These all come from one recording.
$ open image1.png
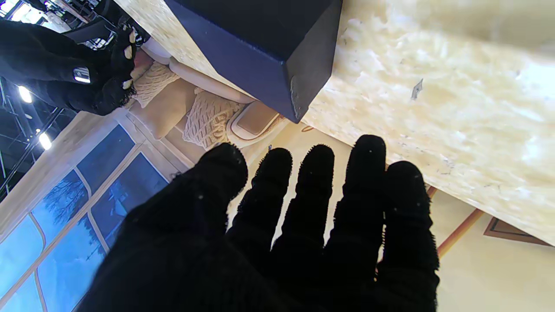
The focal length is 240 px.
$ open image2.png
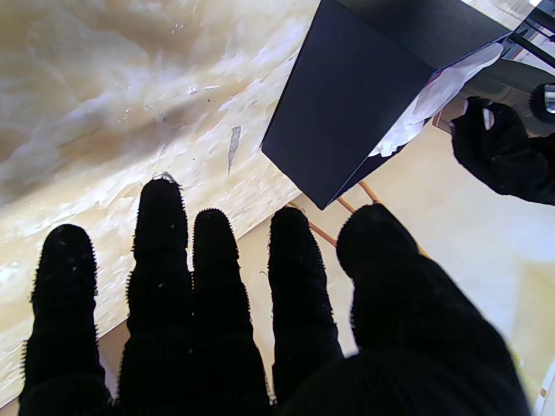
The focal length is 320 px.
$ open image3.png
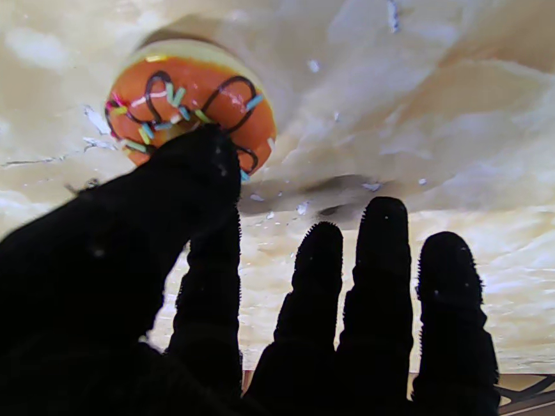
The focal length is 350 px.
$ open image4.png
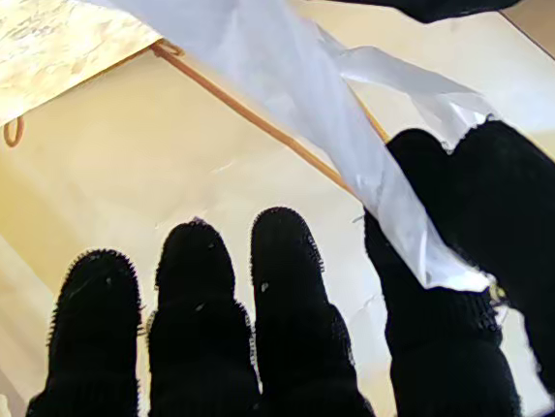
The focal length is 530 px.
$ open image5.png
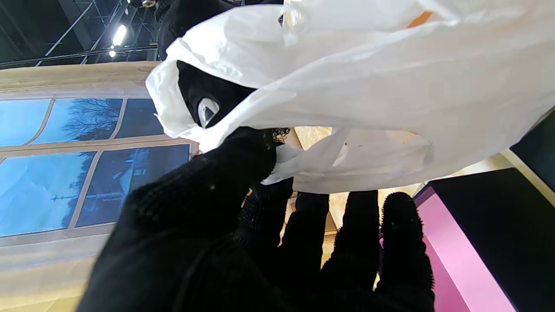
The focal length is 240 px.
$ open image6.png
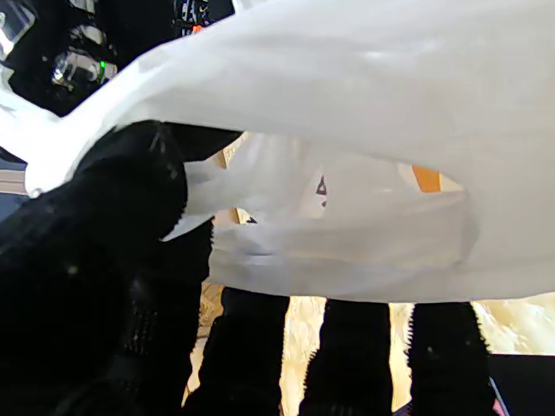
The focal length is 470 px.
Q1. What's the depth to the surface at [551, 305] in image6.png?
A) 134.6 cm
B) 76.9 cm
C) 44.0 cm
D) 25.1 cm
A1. D

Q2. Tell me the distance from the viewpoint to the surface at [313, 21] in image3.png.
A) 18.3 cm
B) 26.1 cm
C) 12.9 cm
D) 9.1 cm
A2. D

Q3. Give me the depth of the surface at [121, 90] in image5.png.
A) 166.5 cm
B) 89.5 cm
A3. B

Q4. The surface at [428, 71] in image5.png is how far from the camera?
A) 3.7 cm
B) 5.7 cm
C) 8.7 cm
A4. C

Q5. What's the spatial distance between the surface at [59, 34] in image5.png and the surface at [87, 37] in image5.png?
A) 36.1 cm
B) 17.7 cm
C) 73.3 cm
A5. A

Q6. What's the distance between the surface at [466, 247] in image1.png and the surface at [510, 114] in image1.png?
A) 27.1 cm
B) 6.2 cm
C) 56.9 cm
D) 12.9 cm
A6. A

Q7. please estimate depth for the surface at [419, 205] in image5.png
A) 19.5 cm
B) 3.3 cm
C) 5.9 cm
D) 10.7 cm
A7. A

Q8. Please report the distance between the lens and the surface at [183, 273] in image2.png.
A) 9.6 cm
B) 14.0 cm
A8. A

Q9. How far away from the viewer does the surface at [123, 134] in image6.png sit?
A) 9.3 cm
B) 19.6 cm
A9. A

